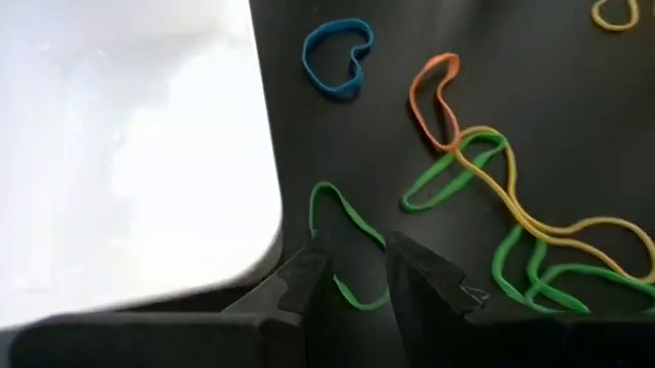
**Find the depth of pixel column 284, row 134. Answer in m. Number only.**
0.213

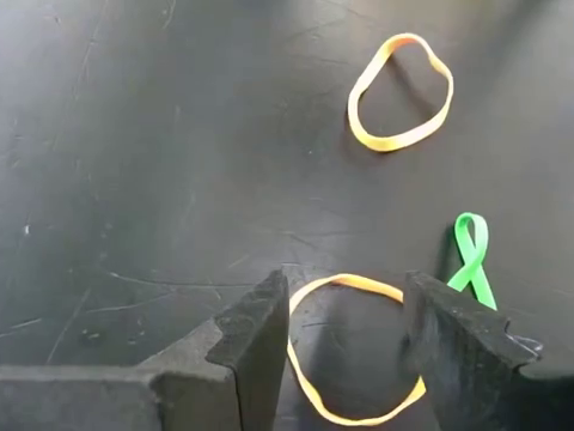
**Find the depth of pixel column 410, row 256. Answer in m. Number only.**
0.165

